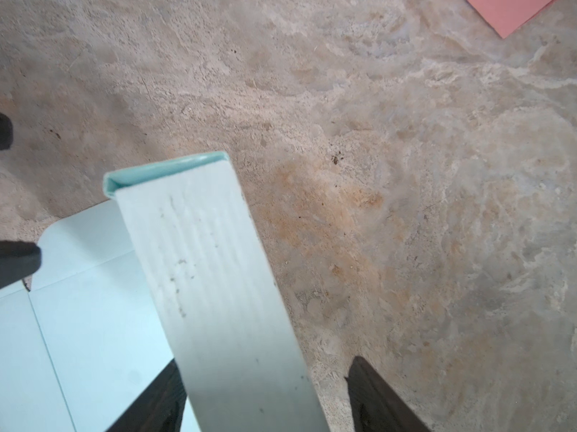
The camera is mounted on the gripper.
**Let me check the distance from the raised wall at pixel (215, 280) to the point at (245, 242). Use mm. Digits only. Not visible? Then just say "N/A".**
15

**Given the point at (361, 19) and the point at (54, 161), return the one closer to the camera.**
point at (54, 161)

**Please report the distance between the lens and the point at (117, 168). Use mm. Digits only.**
170

